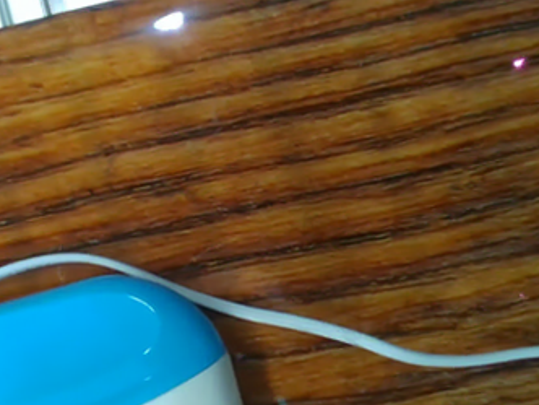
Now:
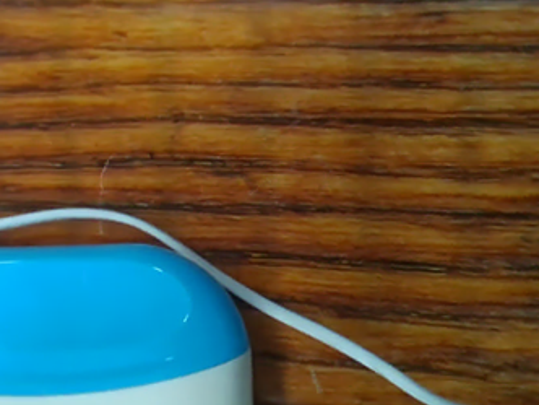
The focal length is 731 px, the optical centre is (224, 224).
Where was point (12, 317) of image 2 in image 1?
out of view
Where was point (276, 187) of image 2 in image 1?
[216, 194]
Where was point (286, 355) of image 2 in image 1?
[264, 352]
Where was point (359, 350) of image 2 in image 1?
[333, 328]
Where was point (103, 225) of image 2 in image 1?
[60, 269]
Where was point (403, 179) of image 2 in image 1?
[330, 159]
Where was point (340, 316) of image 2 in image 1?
[305, 301]
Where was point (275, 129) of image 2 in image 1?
[201, 140]
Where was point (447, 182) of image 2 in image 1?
[371, 152]
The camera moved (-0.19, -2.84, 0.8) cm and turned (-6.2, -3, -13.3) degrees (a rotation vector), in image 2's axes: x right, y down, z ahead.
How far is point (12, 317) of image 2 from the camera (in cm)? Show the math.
In image 1: out of view, so can't triangulate
Depth ~ 27.2 cm
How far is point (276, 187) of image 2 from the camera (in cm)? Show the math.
In image 1: (216, 194)
Lens distortion: small
Without the rotation = (216, 194) rotated by (6.2, 3, 13.3) degrees = (271, 118)
Parallax in y = 118 - 187 = -69 px
Pixels from centre = 118 - 224 = -106 px
Depth = (focal length * move down - pixels from centre * move ahead) / parallax = (731 * (-2.84) - (-106) * 0.8) / (-69) = (-2076.04 - (-84.8)) / (-69) = -1991.24 / (-69) = 28.9 cm
